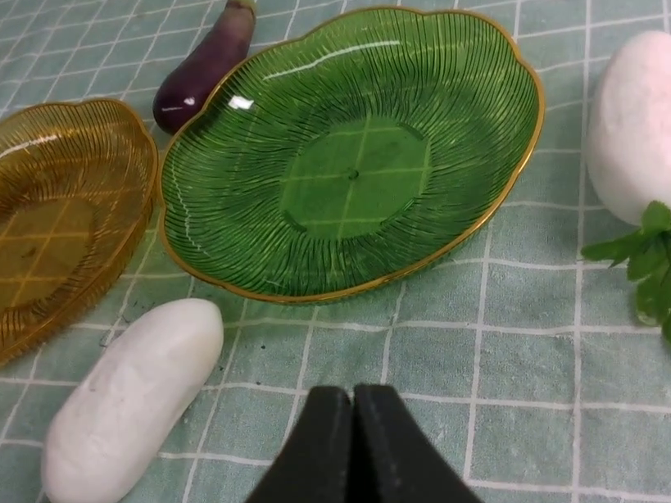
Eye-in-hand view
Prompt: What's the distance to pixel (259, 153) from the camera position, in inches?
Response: Around 20.5 in.

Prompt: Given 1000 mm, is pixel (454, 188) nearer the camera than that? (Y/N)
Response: Y

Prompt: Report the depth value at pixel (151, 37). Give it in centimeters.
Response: It's roughly 69.0 cm from the lens.

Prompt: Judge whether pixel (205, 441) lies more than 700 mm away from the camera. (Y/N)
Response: N

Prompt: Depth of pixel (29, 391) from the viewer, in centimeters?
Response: Close to 46.9 cm.

